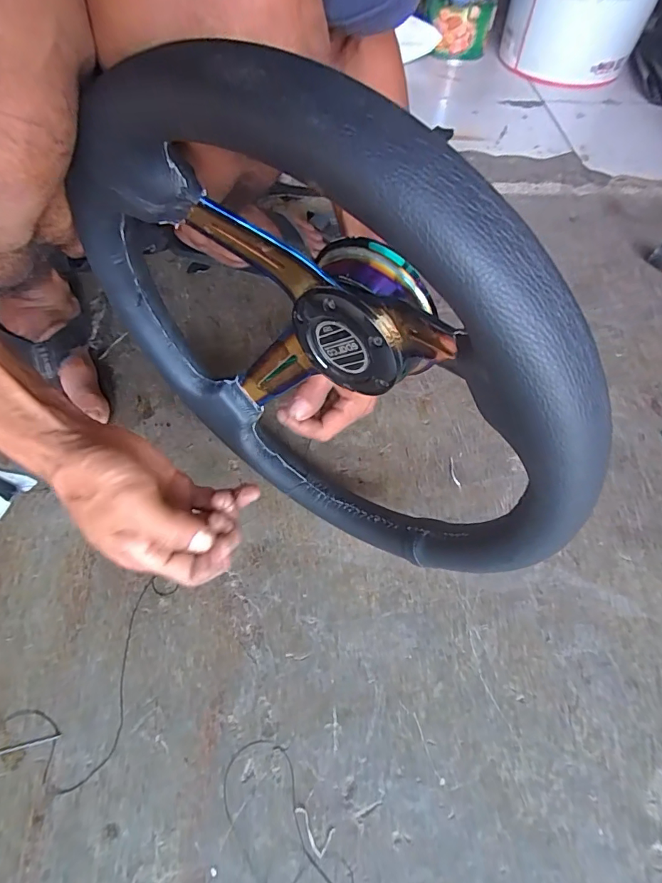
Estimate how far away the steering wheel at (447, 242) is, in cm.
29.1
